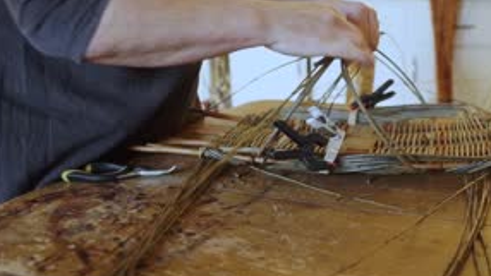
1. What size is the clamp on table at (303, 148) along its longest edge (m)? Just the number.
0.12
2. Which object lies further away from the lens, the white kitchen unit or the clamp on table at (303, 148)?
white kitchen unit
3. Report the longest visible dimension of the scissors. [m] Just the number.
0.19
